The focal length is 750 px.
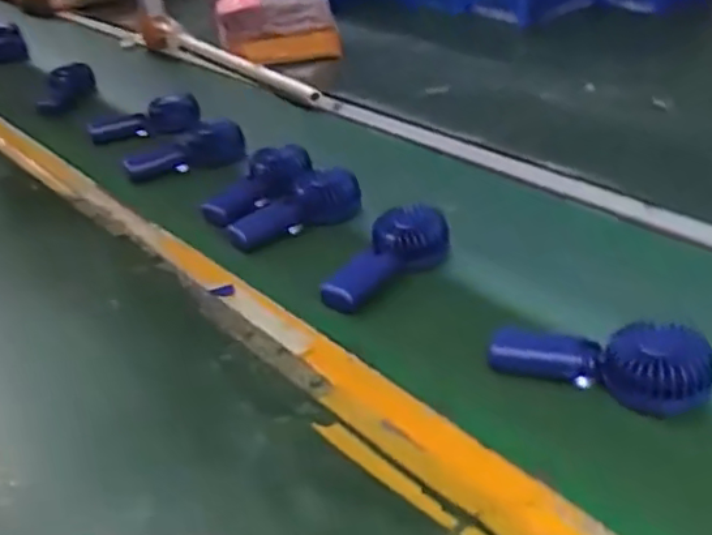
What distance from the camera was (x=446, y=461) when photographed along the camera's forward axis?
587 mm

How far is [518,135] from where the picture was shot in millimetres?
1344

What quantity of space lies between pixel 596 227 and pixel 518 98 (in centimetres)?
50.1

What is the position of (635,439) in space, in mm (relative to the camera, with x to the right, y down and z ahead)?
(239, 147, 645)

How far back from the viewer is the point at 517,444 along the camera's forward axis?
691mm

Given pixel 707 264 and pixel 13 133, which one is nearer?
pixel 707 264

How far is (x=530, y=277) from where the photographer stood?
82.8 centimetres

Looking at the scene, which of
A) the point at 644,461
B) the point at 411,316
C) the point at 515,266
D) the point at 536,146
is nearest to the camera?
the point at 644,461

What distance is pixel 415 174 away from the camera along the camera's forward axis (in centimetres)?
111.3

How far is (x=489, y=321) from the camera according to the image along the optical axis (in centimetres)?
70.5

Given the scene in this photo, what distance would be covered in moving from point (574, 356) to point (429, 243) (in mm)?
232

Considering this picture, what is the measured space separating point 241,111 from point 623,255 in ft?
2.54

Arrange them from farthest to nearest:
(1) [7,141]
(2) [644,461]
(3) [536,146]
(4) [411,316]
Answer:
(3) [536,146] > (1) [7,141] > (4) [411,316] > (2) [644,461]

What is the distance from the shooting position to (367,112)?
1.22 meters

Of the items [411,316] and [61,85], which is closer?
[411,316]

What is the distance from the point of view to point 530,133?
4.407ft

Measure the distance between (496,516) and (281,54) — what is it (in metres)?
1.08

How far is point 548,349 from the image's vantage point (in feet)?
2.19

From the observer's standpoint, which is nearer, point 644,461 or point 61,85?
point 644,461

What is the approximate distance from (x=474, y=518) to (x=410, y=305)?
27.3cm

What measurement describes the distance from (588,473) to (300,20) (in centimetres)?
101.1

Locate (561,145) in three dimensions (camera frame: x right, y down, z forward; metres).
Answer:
(0.382, -0.227, 1.404)

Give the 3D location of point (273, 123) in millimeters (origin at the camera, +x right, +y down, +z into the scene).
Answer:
(-144, -250, 1310)
